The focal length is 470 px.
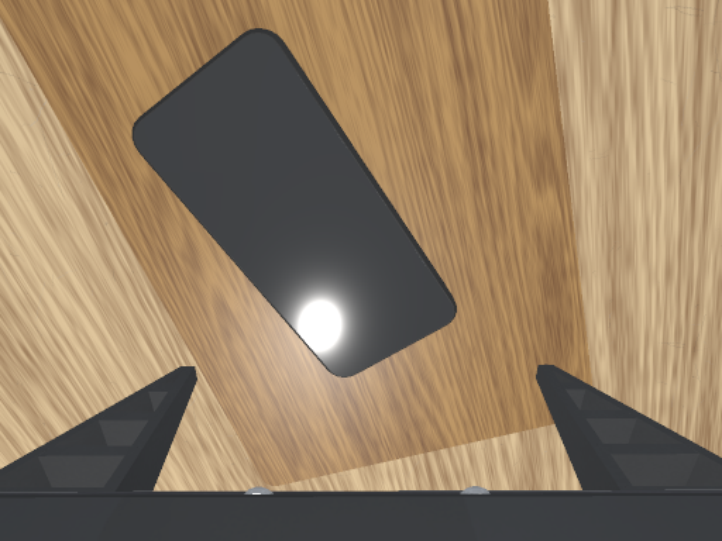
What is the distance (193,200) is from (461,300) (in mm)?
136

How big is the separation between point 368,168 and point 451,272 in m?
0.066

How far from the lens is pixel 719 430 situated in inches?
10.79

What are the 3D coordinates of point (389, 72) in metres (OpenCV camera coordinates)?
(0.012, -0.081, 0.189)

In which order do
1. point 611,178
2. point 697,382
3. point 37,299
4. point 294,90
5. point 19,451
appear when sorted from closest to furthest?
point 294,90
point 611,178
point 37,299
point 697,382
point 19,451

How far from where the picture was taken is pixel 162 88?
0.628 ft

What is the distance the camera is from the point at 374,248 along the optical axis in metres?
0.214

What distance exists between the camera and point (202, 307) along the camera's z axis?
9.31 inches

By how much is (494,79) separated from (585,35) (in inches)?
1.49

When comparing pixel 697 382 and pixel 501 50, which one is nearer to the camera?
pixel 501 50

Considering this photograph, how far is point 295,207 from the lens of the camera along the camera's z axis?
0.205 m

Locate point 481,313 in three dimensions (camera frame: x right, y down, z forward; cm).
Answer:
(6.2, 2.2, 23.8)

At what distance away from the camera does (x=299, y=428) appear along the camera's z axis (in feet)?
0.892

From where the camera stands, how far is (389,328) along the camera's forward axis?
0.233 m

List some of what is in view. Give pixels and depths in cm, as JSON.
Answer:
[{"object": "phone", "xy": [294, 204], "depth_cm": 20.5}]

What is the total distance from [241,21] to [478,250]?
14.1 centimetres

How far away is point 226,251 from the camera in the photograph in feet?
0.703

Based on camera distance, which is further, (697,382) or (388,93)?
(697,382)
